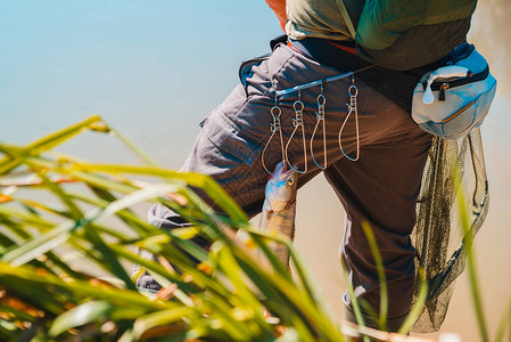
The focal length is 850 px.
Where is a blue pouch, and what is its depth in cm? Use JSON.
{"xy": [454, 97], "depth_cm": 205.6}
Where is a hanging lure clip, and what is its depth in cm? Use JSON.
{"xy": [323, 124], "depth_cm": 211.0}
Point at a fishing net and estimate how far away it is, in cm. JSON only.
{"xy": [446, 220], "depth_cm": 258.1}
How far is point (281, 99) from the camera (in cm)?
208.5
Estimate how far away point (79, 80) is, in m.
3.175
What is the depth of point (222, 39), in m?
3.255
